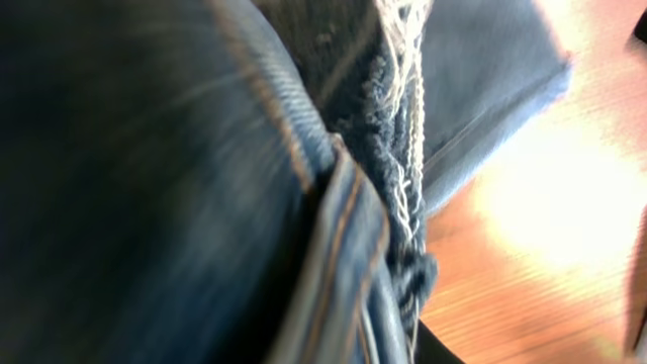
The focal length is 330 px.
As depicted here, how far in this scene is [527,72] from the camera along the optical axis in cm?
22.3

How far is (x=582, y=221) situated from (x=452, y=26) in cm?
20.2

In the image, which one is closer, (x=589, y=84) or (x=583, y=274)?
(x=589, y=84)

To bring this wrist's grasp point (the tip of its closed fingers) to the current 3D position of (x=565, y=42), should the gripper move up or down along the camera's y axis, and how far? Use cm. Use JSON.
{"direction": "up", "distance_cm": 13.0}

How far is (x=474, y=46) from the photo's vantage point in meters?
0.216

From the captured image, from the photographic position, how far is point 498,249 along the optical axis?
27.3cm

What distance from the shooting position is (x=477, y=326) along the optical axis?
0.298 m

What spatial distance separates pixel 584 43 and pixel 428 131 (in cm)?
12.4

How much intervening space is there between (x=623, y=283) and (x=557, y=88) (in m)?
0.210

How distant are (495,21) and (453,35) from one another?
3.0cm

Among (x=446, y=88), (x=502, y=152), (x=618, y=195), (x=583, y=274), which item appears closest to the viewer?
(x=446, y=88)

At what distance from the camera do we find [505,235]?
269 millimetres

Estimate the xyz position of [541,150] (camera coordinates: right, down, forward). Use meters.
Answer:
(0.165, -0.025, 0.247)

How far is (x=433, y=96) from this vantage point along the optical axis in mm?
221

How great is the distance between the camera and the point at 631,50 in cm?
23.1

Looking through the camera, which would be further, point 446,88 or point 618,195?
point 618,195

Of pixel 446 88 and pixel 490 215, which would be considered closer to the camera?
pixel 446 88

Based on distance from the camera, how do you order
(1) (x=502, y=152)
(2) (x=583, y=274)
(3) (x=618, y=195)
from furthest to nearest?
(2) (x=583, y=274), (3) (x=618, y=195), (1) (x=502, y=152)

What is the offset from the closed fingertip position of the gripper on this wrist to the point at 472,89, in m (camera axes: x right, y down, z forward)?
(0.102, -0.097, 0.127)

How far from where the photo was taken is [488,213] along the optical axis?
26.0 centimetres

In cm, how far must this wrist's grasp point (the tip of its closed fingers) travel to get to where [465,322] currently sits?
25.4

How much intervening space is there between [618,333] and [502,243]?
0.613 ft

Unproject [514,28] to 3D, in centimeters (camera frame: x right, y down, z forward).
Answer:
(12.5, -10.2, 21.5)

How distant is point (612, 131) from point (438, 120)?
145 mm

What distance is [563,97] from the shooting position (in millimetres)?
236

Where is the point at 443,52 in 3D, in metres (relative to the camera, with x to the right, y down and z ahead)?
(0.078, -0.086, 0.214)
